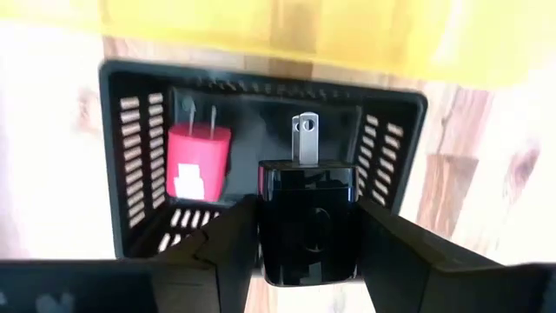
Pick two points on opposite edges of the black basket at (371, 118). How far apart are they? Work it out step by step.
Physical size ≈ 15.3 cm
Opposite edges: (106, 159), (412, 159)
Apparent size = 412 − 106 = 306 px
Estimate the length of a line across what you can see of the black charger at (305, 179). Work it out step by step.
Physical size ≈ 5.5 cm
Opposite edges: (302, 114), (312, 284)
Apparent size = √((312 − 302)² + (284 − 114)²) = 170 px
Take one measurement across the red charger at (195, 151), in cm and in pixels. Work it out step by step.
Physical size ≈ 3.3 cm
Opposite edges: (168, 148), (226, 156)
Apparent size = √((226 − 168)² + (156 − 148)²) = 59 px
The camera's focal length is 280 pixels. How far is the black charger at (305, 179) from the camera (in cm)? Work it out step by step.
Distance from the camera = focal length × physical size / apparent size = 280 × 5.5 / 170 = 9.1 cm
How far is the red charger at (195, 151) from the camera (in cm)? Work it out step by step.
Distance from the camera = focal length × physical size / apparent size = 280 × 3.3 / 59 = 15.7 cm
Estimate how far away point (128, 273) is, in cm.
3.5
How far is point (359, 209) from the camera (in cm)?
9.3
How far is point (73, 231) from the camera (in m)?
0.212
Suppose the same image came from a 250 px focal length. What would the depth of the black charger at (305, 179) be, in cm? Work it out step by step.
Distance from the camera = focal length × physical size / apparent size = 250 × 5.5 / 170 = 8.1 cm
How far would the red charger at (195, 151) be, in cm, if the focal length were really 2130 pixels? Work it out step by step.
Distance from the camera = focal length × physical size / apparent size = 2130 × 3.3 / 59 = 119.1 cm
